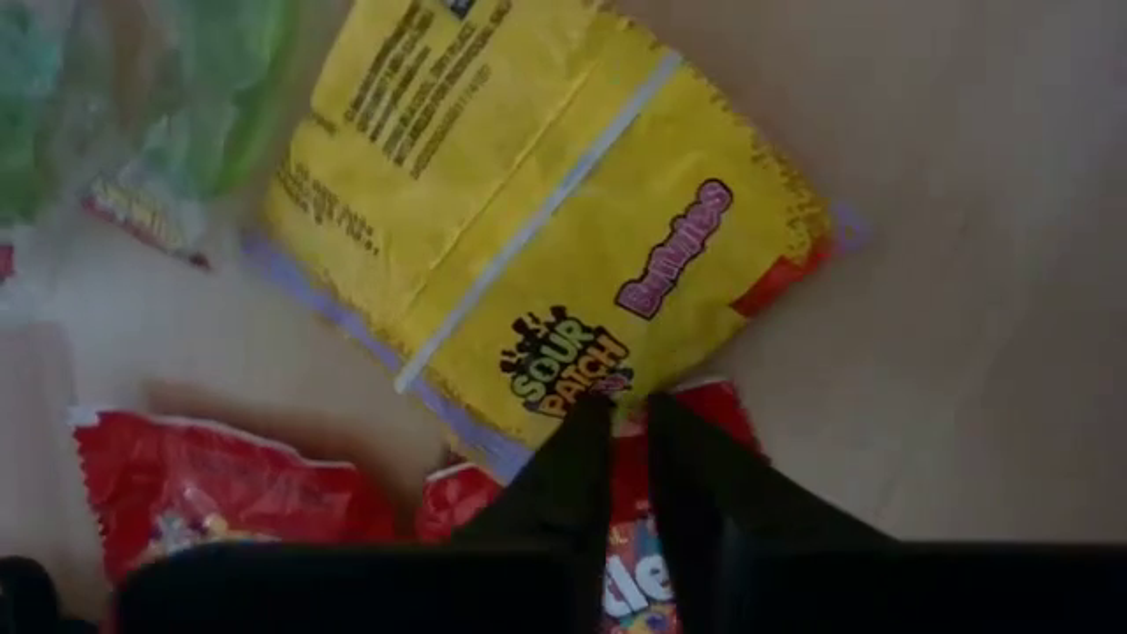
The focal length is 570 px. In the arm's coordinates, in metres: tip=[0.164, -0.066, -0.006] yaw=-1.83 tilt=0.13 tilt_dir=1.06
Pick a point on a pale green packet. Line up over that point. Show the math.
Pale green packet: pixel (168, 106)
Going straight down, the gripper lands at: (620, 414)
Offset right in the image ≈ -0.080 m
Offset up in the image ≈ 0.057 m
Image right, in the arm's axes = (cos(yaw), sin(yaw)) = (cos(-1.83), sin(-1.83)) = (-0.256, -0.967)
Image up, in the arm's axes = (-sin(yaw), cos(yaw)) = (0.967, -0.256)
Move = offset right · image right + offset up · image up = -0.080 · (-0.256, -0.967) + 0.057 · (0.967, -0.256) = (0.076, 0.063) m
Target = tip + move = (0.164, -0.066) + (0.076, 0.063) = (0.240, -0.003) m
Length of the move = √(0.076² + 0.063²) = 0.099 m
Lined up to begin with (within 0.02 m)? 0.099 ≥ 0.02, so no
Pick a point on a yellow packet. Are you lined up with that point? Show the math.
Yellow packet: pixel (536, 222)
Going straight down, the gripper lands at: (620, 414)
Offset right in the image ≈ -0.012 m
Offset up in the image ≈ 0.039 m
Image right, in the arm's axes = (cos(yaw), sin(yaw)) = (cos(-1.83), sin(-1.83)) = (-0.256, -0.967)
Image up, in the arm's axes = (-sin(yaw), cos(yaw)) = (0.967, -0.256)
Move = offset right · image right + offset up · image up = -0.012 · (-0.256, -0.967) + 0.039 · (0.967, -0.256) = (0.041, 0.002) m
Target = tip + move = (0.164, -0.066) + (0.041, 0.002) = (0.205, -0.064) m
Length of the move = √(0.041² + 0.002²) = 0.041 m
Lined up (within 0.02 m)? 0.041 ≥ 0.02, so no
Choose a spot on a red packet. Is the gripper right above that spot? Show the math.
Red packet: pixel (201, 497)
Going straight down, the gripper lands at: (620, 414)
Offset right in the image ≈ -0.095 m
Offset up in the image ≈ -0.025 m
Image right, in the arm's axes = (cos(yaw), sin(yaw)) = (cos(-1.83), sin(-1.83)) = (-0.256, -0.967)
Image up, in the arm's axes = (-sin(yaw), cos(yaw)) = (0.967, -0.256)
Move = offset right · image right + offset up · image up = -0.095 · (-0.256, -0.967) + (-0.025) · (0.967, -0.256) = (0.000, 0.098) m
Target = tip + move = (0.164, -0.066) + (0.000, 0.098) = (0.164, 0.032) m
Length of the move = √(0.000² + 0.098²) = 0.098 m
Lined up (within 0.02 m)? 0.098 ≥ 0.02, so no
